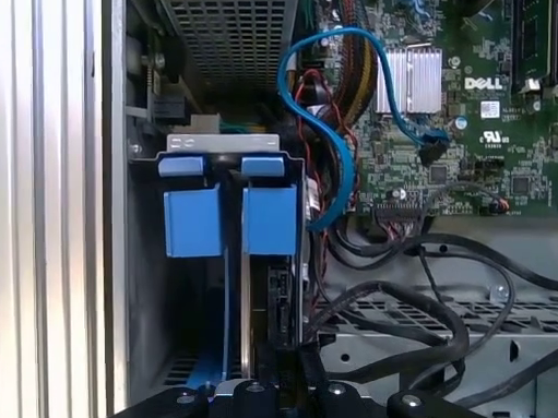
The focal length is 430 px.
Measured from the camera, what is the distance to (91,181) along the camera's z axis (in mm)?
317

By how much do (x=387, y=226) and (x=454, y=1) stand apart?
16.1 centimetres

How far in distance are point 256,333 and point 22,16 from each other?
0.302m

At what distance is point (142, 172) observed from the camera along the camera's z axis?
17.4 centimetres

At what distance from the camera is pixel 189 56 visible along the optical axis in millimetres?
216

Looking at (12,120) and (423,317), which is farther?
(12,120)

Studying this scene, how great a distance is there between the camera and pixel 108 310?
15.6cm

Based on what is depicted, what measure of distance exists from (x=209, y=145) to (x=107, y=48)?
0.050 metres

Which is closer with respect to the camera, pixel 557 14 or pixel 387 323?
pixel 387 323

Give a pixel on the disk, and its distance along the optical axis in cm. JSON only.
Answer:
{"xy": [270, 221], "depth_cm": 16.9}

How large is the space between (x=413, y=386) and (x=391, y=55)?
8.40 inches

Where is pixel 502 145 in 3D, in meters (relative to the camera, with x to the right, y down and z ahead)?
(0.156, -0.044, 0.314)

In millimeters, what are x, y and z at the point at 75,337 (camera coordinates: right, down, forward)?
(-154, 98, 314)

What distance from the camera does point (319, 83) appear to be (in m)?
0.261

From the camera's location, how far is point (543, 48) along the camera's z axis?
292mm

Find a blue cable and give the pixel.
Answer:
(345, 169)

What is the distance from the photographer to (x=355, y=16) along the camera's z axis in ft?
0.779

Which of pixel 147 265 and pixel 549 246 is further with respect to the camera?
pixel 549 246

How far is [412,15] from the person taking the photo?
1.015ft

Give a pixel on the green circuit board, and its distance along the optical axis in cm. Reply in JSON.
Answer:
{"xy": [491, 126], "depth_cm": 31.4}
